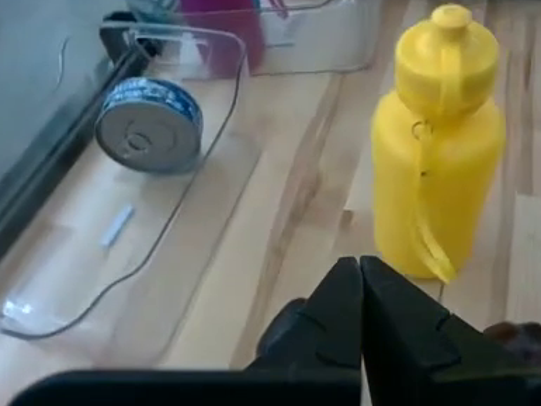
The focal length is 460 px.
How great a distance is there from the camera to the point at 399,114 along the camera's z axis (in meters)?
0.213

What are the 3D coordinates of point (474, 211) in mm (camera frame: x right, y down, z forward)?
(116, 5, 248)

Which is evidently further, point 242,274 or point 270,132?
point 270,132

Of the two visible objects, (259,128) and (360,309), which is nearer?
(360,309)

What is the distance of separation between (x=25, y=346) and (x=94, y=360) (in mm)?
59

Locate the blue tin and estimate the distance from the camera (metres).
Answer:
[151, 125], 0.385 metres

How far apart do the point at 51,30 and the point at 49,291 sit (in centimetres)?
232.7

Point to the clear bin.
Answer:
[153, 204]

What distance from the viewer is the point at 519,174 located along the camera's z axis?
355mm

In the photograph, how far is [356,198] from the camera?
375 mm

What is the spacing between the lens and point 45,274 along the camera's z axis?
395 millimetres

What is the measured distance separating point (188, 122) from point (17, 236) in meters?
0.186

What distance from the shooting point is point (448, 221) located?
0.245 meters

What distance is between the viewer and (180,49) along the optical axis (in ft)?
1.562

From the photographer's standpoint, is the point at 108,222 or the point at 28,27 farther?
the point at 28,27

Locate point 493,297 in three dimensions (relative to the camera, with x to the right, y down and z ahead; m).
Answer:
(0.157, 0.066, 0.305)

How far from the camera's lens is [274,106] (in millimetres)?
457

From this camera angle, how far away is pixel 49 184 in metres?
0.446

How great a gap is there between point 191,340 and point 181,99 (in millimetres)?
190
